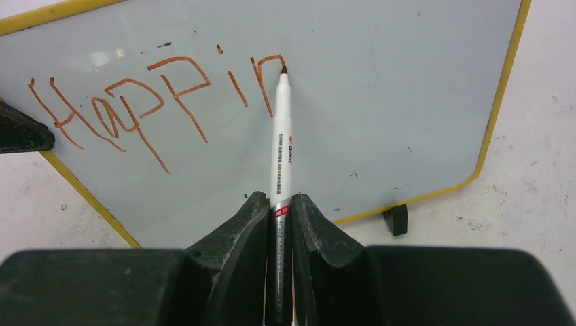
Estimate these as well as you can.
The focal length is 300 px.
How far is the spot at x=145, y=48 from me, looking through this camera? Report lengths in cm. I'd say 14.4 centimetres.
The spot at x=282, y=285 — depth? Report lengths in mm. Depth: 106 millimetres.
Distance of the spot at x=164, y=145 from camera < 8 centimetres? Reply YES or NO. NO
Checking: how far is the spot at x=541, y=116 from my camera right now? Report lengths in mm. I'd estimate 303 millimetres.
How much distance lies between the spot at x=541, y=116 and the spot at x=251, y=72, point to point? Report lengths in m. Roughly 0.318 metres.
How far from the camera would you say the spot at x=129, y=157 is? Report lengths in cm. Roughly 18.2 centimetres from the viewpoint.
